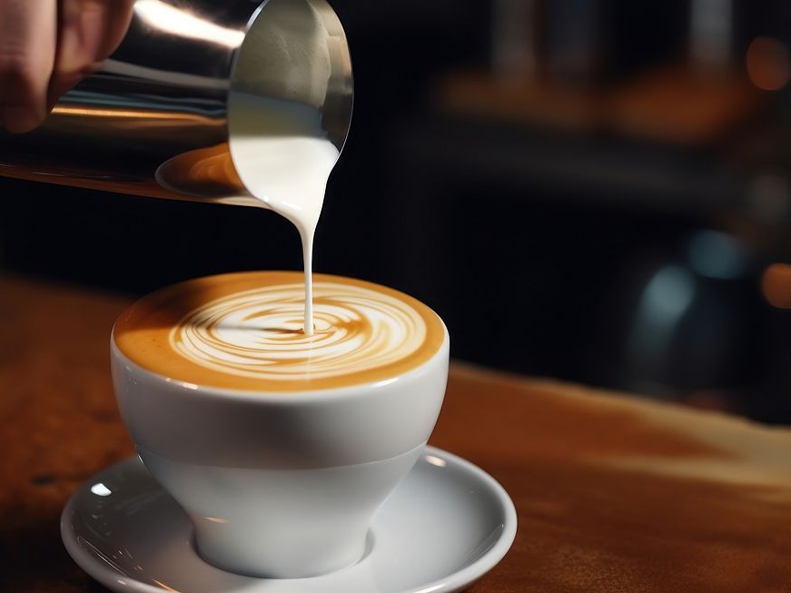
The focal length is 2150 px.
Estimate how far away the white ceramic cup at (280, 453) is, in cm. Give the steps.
Endpoints: (113, 385), (446, 385)
Physical size: about 9.1 cm
Apparent size = 446 - 113 = 333 px
Distance from the camera = focal length * physical size / apparent size = 2150 * 9.1 / 333 = 58.8 cm
